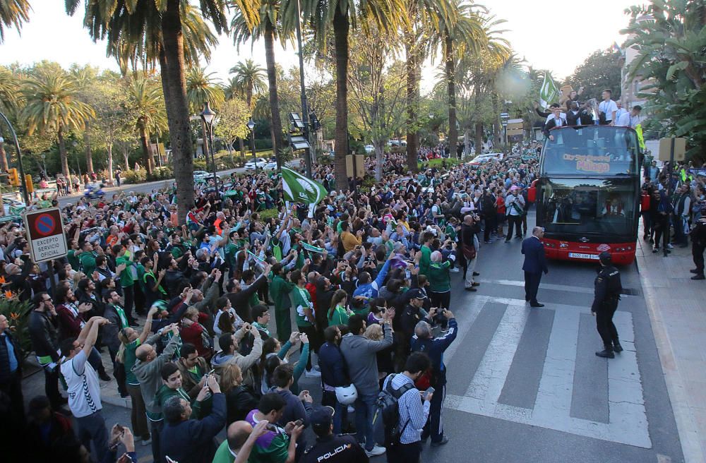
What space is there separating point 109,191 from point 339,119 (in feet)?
105

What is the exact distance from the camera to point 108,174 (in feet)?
171

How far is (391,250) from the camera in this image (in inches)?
406

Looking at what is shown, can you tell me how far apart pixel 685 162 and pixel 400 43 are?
14.8m

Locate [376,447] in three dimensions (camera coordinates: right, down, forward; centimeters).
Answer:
(27, 249, 574)

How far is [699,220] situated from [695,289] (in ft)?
5.44

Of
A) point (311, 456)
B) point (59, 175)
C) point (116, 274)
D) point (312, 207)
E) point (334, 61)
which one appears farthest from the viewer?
point (59, 175)

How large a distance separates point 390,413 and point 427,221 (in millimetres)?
10075

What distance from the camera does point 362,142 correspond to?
2229 inches

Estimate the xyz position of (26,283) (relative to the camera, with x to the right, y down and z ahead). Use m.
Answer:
(-6.06, 0.96, 9.25)

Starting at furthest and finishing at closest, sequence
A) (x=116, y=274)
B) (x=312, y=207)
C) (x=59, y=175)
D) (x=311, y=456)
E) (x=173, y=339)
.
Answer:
(x=59, y=175)
(x=312, y=207)
(x=116, y=274)
(x=173, y=339)
(x=311, y=456)

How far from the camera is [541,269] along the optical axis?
10250mm

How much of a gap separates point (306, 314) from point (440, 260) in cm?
289

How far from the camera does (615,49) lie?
250 ft

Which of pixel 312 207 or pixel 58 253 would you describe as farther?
pixel 312 207

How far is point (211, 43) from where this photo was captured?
834 inches

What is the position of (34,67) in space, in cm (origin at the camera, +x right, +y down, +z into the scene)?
(-3868, -1992, 6047)

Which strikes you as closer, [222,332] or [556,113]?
[222,332]

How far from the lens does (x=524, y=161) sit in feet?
110

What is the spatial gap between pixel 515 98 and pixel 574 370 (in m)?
46.4

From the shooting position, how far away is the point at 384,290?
7348 mm

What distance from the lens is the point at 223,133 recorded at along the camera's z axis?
5544 cm

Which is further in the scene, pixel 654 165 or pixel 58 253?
pixel 654 165
